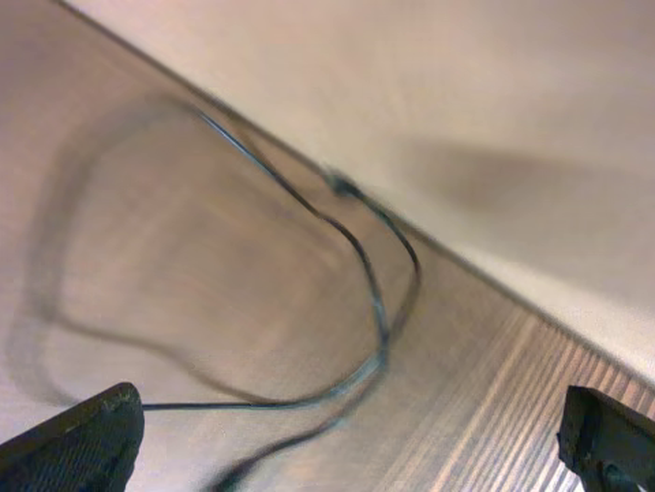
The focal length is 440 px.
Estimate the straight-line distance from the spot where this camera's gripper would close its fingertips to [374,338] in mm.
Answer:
172

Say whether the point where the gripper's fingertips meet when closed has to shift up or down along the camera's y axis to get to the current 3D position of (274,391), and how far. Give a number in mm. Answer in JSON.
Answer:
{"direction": "down", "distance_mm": 50}

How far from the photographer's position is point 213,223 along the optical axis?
28.7cm

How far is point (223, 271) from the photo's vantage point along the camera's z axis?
27.9 cm

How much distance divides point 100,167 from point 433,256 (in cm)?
22.5

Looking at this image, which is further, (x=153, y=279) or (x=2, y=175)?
(x=2, y=175)

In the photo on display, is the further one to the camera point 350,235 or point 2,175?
point 2,175

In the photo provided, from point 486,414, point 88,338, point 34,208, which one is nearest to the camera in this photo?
point 486,414

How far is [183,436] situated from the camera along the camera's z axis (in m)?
0.26

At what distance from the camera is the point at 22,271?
28.6 cm

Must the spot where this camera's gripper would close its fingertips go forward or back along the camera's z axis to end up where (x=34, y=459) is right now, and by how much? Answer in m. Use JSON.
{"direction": "back", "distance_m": 0.028}

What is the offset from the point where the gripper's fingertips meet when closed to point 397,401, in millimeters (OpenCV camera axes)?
(34, 55, 159)

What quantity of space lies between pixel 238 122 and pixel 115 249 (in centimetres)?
11.4

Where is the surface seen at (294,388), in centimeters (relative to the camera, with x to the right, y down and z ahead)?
(-1.9, 8.3, 25.9)

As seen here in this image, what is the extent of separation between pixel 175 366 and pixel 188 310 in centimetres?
3.3

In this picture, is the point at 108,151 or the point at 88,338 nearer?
the point at 88,338

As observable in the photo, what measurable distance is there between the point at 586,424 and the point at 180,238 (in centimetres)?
25.0

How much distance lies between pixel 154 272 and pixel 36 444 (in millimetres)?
222

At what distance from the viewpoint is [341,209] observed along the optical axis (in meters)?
0.28

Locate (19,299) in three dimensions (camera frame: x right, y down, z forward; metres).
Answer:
(-0.187, 0.033, 0.281)

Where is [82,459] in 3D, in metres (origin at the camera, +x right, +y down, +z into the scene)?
(-0.041, 0.036, 0.077)

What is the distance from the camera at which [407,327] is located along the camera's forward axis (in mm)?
264

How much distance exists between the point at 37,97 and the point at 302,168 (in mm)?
192

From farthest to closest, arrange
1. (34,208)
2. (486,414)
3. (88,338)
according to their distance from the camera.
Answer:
1. (34,208)
2. (88,338)
3. (486,414)

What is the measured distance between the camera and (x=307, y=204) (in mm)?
286

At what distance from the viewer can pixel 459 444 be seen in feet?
0.81

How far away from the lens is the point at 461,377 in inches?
10.04
